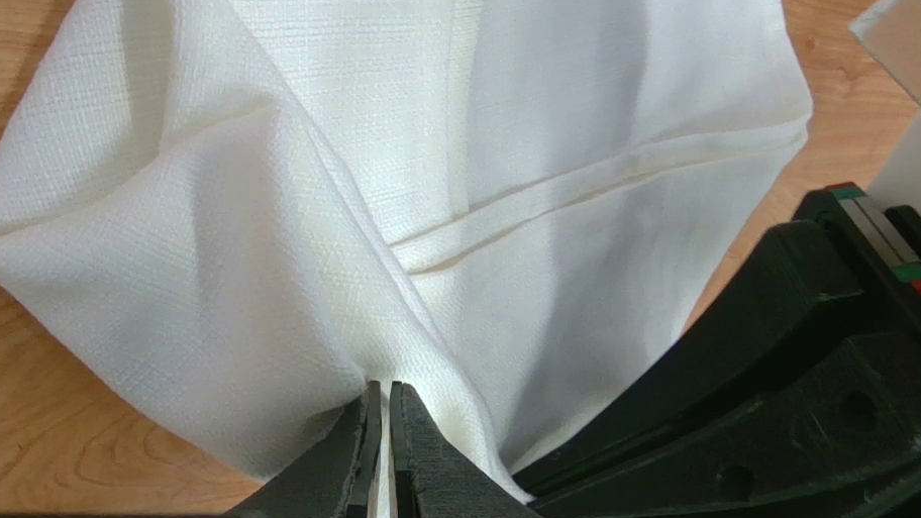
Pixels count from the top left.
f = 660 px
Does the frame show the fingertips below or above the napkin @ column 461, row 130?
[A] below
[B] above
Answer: A
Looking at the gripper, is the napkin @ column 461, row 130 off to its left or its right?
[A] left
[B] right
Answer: B
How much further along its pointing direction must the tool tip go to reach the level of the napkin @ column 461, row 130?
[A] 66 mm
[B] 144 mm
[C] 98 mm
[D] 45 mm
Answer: A
